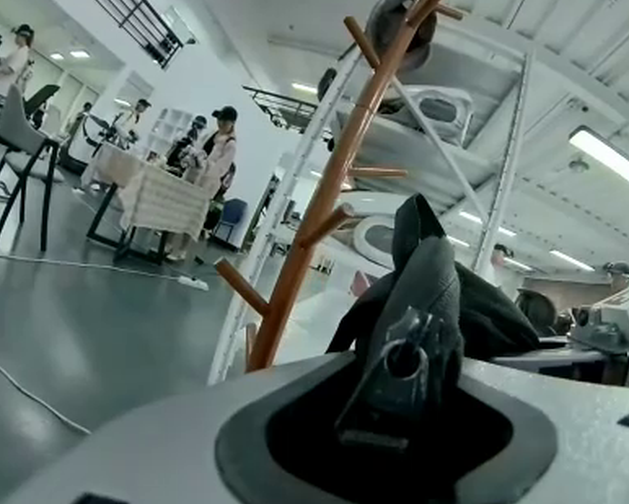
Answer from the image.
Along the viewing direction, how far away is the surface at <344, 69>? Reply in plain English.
Along the camera's viewing axis, the surface at <344, 69> is 64.7 centimeters out.
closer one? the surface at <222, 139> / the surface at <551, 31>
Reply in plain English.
Of the surface at <222, 139> and the surface at <551, 31>, nearest the camera position is the surface at <551, 31>.
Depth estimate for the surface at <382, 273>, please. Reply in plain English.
The distance between the camera and the surface at <382, 273> comes out to 65.0 centimeters.
